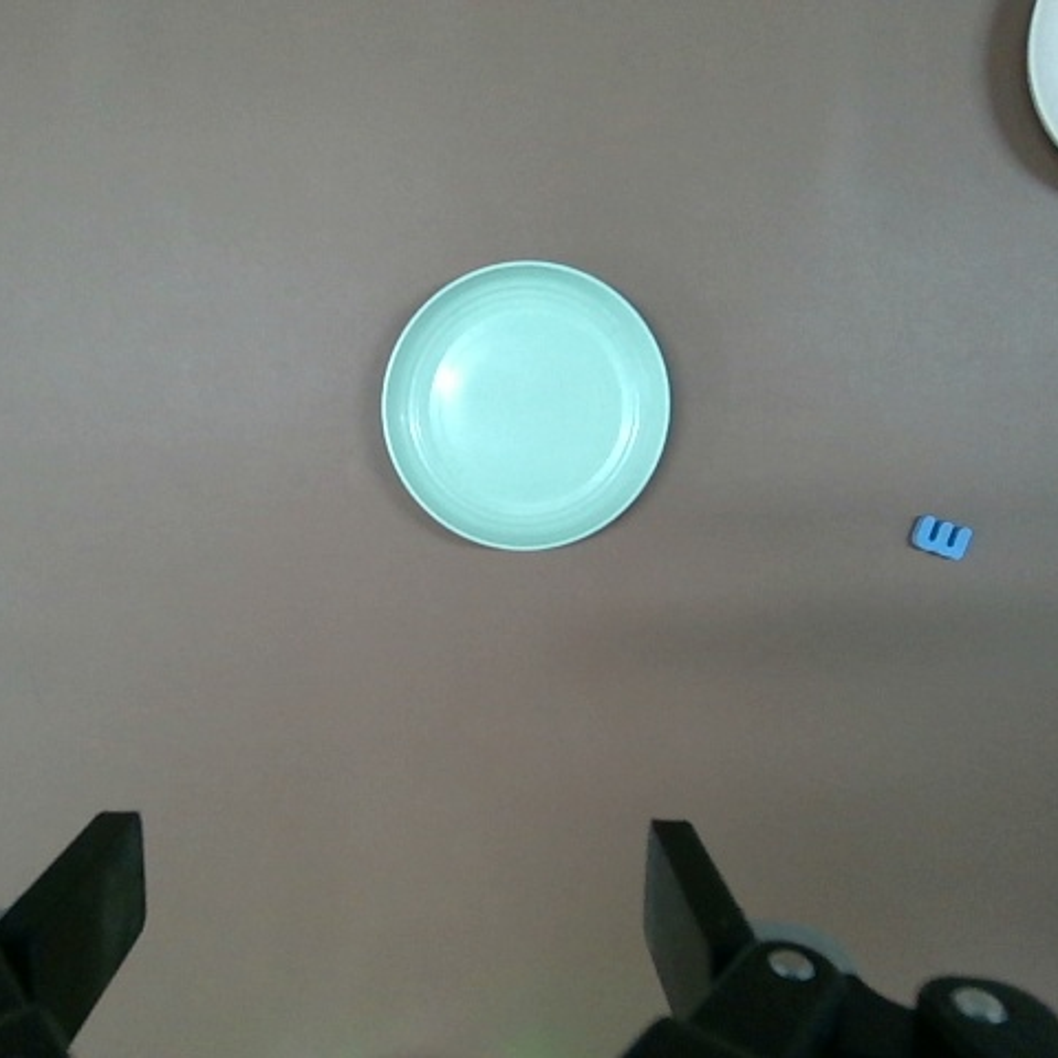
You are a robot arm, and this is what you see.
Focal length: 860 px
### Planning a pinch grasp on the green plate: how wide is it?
0.199 m or so.

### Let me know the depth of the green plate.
Roughly 0.613 m from the viewpoint.

